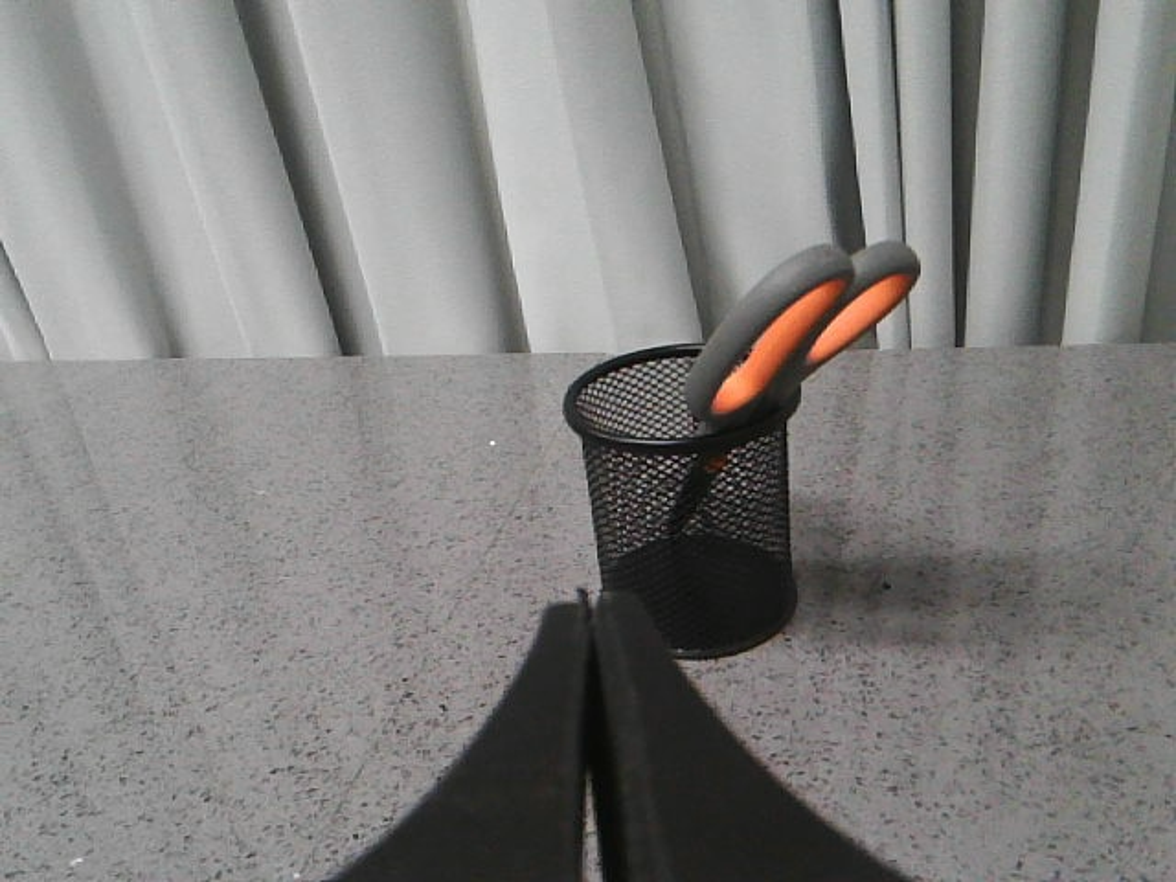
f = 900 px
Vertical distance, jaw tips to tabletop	15.5 cm
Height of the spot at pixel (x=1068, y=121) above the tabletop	12.6 cm
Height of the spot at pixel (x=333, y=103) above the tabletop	17.9 cm
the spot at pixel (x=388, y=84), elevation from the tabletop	18.6 cm
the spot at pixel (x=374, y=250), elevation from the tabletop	7.7 cm
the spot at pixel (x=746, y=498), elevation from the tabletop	6.5 cm
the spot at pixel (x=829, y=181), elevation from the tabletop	9.9 cm
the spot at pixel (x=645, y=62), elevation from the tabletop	18.3 cm
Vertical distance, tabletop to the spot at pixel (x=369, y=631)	0.0 cm
